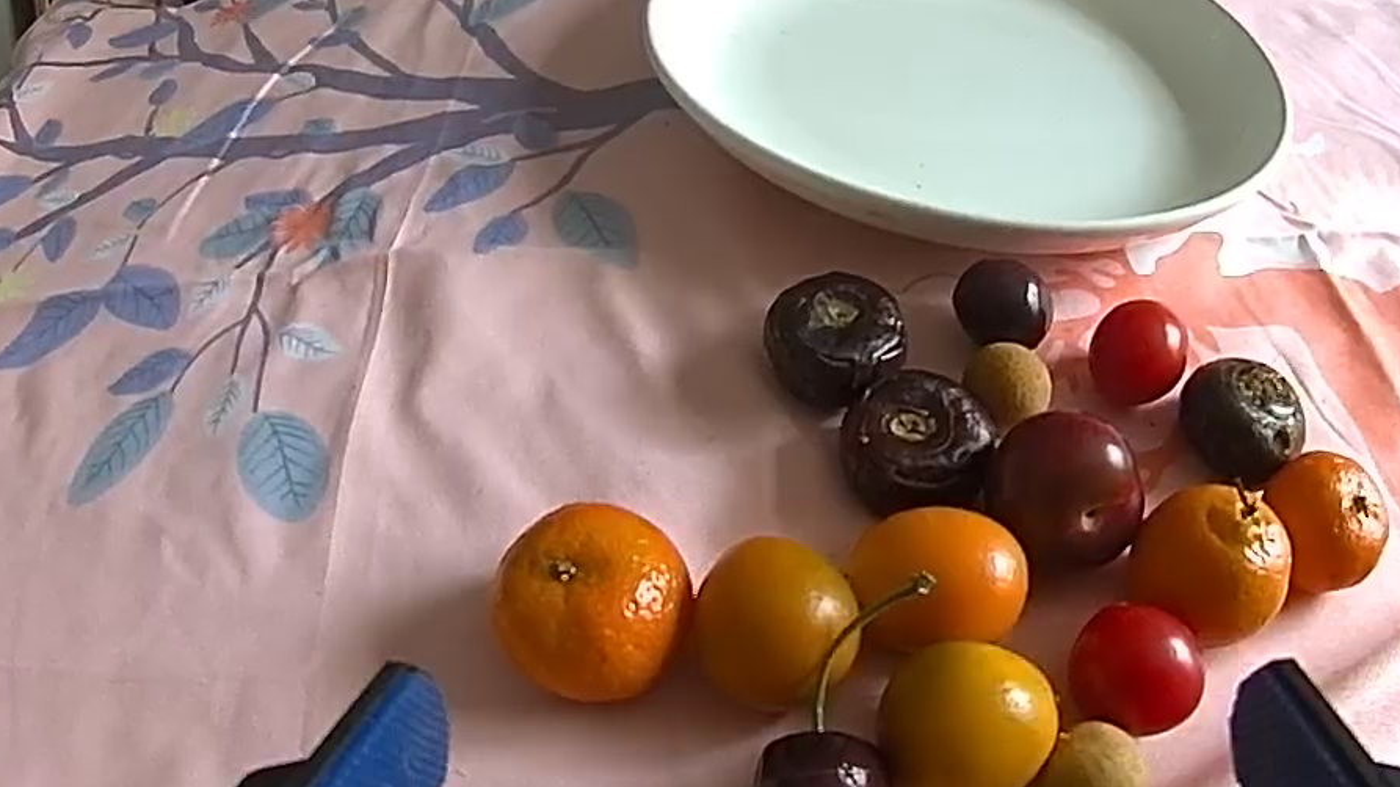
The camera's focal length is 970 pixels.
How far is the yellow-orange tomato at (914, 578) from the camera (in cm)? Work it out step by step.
Real size ≈ 3.9 cm
Edges: (853, 585), (1028, 567)
Size in pixels = √((1028 - 853)² + (585 - 567)²) = 176 px
Depth = focal length · real size / size in pixels = 970 · 3.9 / 176 = 21.5 cm
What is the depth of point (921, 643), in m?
0.204
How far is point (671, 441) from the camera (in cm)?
25.7
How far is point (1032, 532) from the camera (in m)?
0.221
